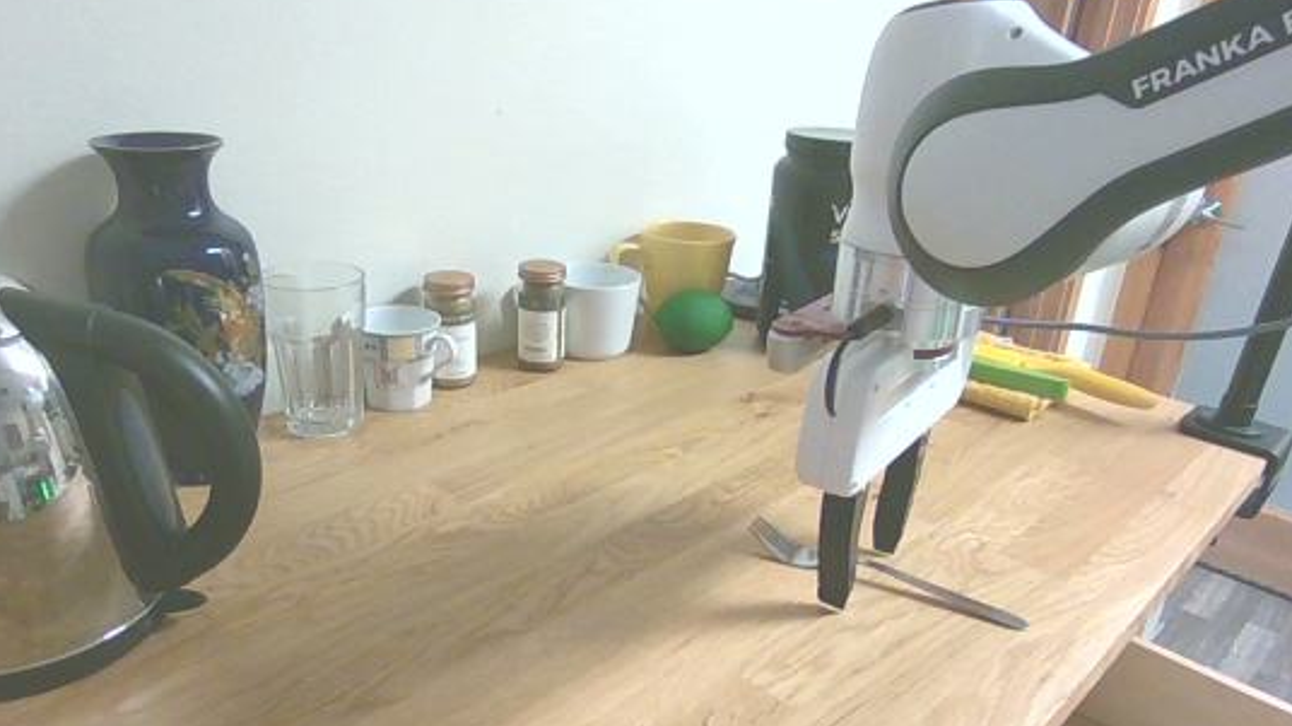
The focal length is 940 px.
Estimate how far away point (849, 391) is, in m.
0.50
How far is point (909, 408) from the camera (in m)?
0.57
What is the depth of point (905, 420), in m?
0.56
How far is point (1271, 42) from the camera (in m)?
0.32
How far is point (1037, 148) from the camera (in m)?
0.37
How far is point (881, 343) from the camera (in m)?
0.52
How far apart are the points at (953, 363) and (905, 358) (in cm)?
10.6
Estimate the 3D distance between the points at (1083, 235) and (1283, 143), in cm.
6.9
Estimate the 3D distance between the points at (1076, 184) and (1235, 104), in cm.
5.6
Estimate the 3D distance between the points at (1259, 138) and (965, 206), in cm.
10.1
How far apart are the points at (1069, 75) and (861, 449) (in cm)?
21.4
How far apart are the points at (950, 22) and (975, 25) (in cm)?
1.2
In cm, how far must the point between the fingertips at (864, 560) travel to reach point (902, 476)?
6.4
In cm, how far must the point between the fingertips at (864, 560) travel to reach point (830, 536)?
6.8
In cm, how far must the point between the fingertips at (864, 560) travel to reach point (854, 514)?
8.6
